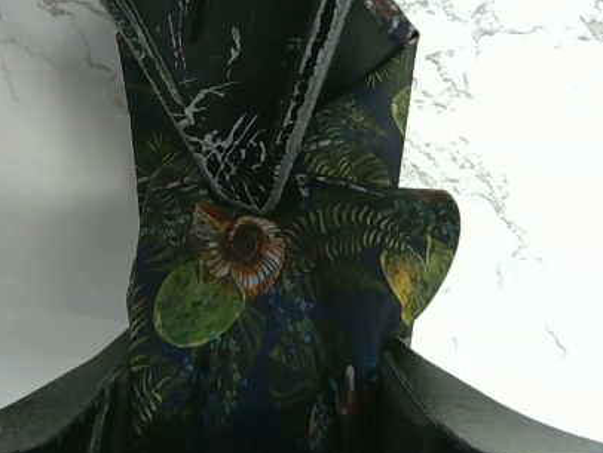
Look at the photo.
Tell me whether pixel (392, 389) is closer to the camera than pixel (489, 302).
Yes

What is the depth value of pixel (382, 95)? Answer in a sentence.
Seen from the camera, pixel (382, 95) lies at a depth of 132 mm.

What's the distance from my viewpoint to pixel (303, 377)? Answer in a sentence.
From where the picture was taken, pixel (303, 377) is about 103 mm away.

